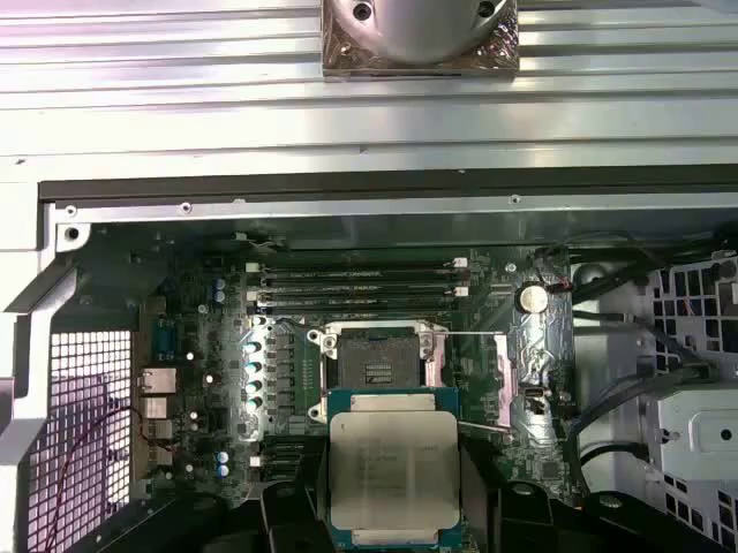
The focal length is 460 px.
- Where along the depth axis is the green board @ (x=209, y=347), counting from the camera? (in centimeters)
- Roughly 33.7 cm.
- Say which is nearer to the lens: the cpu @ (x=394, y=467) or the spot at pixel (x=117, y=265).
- The cpu @ (x=394, y=467).
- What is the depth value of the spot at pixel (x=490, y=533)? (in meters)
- Roughly 0.111 m.
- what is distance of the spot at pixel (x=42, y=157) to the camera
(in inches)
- Roughly 14.7 in.
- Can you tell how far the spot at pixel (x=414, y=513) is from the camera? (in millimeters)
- Roughly 150 mm.
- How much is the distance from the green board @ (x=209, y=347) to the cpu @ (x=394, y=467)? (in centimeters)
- Roughly 22.4 cm.
